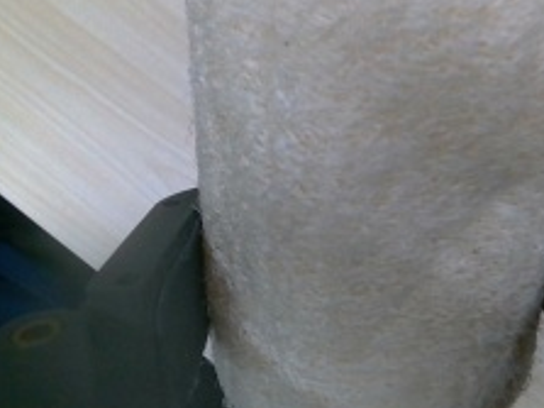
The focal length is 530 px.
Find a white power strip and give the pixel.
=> This image doesn't seem to have a white power strip in it.
